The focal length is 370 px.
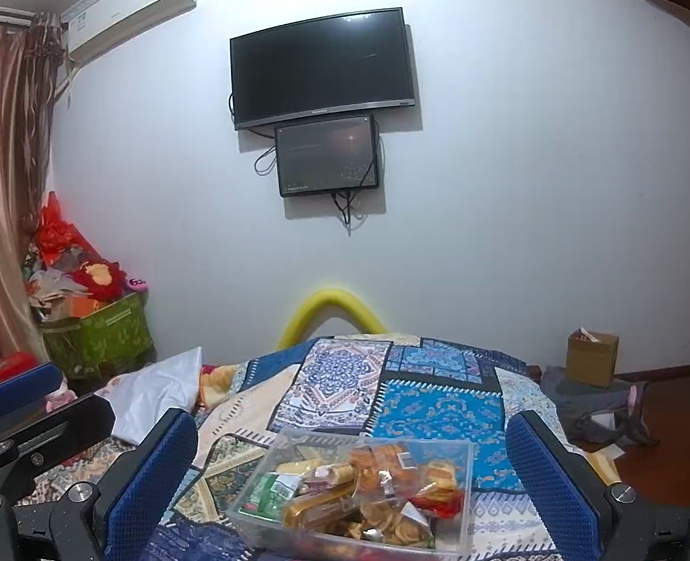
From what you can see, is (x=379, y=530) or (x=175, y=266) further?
(x=175, y=266)

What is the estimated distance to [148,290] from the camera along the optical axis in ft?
5.659

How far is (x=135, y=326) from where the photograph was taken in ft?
5.333

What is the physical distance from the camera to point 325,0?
1.258 metres

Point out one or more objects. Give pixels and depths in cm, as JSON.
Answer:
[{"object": "cardboard box", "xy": [592, 358], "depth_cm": 112.8}]

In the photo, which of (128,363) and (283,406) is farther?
(128,363)

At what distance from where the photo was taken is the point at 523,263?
1.390m

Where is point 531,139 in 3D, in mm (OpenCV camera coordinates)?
(730, -575, 1263)

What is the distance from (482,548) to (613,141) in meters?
1.596

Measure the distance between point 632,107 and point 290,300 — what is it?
178.4 centimetres

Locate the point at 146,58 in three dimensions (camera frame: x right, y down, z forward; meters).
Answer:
(-1.003, -1.152, 1.440)

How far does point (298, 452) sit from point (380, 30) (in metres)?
1.417

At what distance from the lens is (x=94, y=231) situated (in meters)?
1.702

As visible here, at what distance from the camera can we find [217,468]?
0.508 m

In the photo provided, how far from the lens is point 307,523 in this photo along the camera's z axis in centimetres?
29.8

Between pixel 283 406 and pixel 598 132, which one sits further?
pixel 598 132

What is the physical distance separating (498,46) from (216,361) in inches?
76.03

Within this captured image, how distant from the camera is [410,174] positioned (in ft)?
4.558
